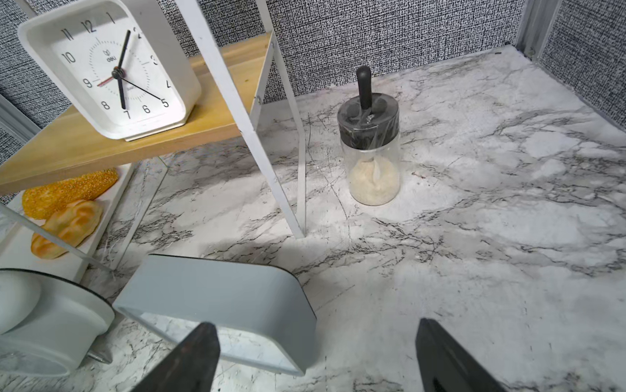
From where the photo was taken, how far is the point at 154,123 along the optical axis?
8.58 inches

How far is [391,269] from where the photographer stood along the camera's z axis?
0.261 metres

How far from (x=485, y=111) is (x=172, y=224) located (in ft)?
1.697

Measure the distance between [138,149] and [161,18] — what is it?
0.100 meters

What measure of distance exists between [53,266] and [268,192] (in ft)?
1.187

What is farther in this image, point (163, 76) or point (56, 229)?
point (56, 229)

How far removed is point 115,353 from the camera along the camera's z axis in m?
0.283

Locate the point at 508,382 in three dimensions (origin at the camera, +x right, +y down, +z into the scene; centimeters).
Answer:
(14.8, 13.1, 18.4)

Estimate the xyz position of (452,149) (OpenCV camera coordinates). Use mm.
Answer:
(196, -61, 344)

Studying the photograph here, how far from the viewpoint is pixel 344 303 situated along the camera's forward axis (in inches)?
9.91

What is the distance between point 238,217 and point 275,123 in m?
0.227

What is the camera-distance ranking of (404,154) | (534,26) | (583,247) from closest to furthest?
(583,247) → (404,154) → (534,26)

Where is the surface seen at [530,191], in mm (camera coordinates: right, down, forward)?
(246, -4, 275)

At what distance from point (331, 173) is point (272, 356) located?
238mm

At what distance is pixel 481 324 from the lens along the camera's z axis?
0.690 feet

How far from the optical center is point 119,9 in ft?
0.563

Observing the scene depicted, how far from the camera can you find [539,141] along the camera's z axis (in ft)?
1.031

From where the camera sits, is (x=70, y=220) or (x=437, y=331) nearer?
(x=437, y=331)

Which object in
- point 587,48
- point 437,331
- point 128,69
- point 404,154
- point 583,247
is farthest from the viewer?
point 587,48

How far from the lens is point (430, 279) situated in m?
0.244

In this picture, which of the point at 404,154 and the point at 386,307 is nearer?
the point at 386,307

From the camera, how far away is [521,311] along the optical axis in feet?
0.683

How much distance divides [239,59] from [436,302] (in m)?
0.321
